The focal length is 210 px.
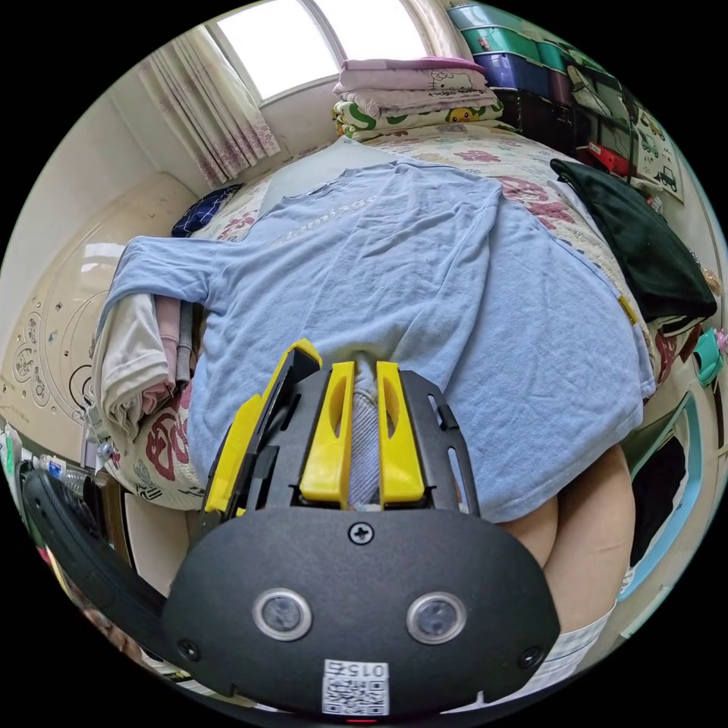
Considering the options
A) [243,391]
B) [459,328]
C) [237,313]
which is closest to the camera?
[459,328]

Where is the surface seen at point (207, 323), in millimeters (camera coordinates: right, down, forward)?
(-307, -90, 350)

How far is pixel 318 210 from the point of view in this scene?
39.1cm

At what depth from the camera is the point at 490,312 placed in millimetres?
197

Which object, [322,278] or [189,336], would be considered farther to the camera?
[189,336]

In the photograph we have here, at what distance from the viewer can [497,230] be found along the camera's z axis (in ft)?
0.78

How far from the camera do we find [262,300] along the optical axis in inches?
11.99

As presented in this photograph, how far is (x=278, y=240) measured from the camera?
37.9cm

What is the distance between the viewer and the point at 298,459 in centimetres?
6.8

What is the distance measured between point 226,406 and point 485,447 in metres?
0.29

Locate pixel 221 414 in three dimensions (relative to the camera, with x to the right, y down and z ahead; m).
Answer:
(-0.186, 0.059, 0.242)

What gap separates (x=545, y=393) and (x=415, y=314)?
0.15m

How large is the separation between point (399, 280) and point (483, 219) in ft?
0.56

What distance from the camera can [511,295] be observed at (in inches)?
7.72

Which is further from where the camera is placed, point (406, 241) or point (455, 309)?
point (406, 241)

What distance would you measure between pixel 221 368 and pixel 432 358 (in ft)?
0.93

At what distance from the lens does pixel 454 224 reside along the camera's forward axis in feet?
0.85

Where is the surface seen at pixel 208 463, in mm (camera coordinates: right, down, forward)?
(-200, 122, 218)

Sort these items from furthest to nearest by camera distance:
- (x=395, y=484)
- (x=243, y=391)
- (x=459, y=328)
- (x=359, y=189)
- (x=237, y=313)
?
(x=359, y=189) > (x=237, y=313) > (x=243, y=391) > (x=459, y=328) > (x=395, y=484)

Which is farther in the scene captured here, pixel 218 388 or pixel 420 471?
pixel 218 388

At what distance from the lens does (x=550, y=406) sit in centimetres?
14.6

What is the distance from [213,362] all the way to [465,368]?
1.150ft

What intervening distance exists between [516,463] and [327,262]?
336mm
